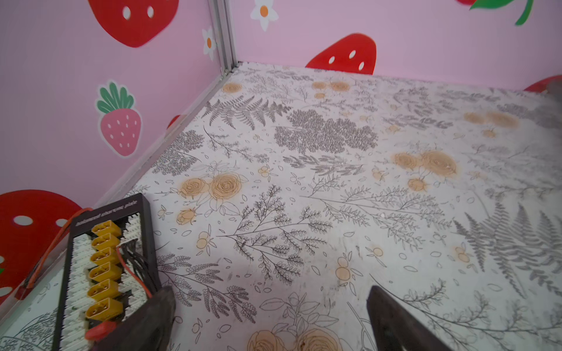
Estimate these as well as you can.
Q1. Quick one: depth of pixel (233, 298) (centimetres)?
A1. approx. 17.1 cm

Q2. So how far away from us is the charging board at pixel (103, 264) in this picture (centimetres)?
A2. approx. 17.2 cm

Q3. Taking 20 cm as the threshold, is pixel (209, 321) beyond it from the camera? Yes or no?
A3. no

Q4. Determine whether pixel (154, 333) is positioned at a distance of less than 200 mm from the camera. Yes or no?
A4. yes

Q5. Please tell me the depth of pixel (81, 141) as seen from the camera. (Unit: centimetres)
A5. approx. 24.8 cm

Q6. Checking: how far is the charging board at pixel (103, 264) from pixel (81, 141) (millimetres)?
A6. approx. 168 mm

